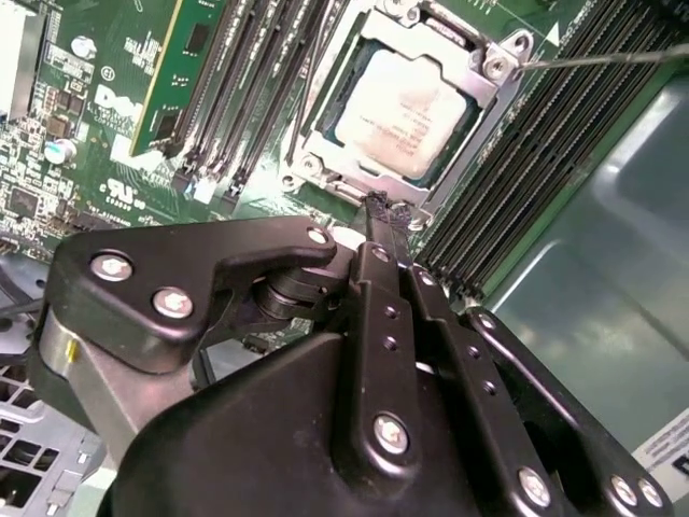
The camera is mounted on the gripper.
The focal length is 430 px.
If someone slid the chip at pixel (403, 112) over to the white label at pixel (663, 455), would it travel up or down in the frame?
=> Down.
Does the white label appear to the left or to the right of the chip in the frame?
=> Right.
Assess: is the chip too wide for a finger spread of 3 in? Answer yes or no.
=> No.
